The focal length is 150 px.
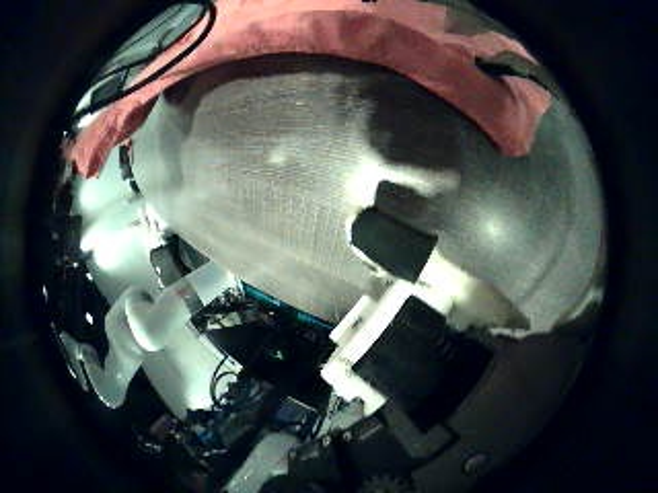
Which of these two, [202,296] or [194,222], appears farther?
[202,296]

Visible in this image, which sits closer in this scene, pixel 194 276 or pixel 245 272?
pixel 245 272

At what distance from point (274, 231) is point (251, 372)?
32.6cm

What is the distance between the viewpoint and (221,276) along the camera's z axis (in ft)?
1.20

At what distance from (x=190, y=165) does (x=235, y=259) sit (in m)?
0.16

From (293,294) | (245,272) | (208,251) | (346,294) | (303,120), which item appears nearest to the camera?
(303,120)

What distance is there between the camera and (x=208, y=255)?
249mm

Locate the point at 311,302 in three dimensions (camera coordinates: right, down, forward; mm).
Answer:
(-14, 71, 175)

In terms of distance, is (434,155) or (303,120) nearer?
(434,155)

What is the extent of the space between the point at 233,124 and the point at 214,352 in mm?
4838

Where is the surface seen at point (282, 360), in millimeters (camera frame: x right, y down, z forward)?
(-108, 313, 341)

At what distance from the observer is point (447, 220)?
84mm

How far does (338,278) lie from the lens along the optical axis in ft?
0.47

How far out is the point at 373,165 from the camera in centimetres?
9.0

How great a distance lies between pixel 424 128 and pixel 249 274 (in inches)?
9.57

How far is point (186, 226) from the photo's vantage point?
0.25 m

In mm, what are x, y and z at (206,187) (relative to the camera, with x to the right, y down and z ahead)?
(-156, -73, 169)

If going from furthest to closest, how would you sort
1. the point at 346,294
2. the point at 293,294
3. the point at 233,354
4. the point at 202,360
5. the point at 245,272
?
the point at 202,360
the point at 233,354
the point at 245,272
the point at 293,294
the point at 346,294

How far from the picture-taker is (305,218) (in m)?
0.13

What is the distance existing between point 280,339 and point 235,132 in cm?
45.0

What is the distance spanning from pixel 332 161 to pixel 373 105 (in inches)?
1.80

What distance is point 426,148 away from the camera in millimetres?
72

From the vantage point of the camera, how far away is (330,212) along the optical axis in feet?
0.38
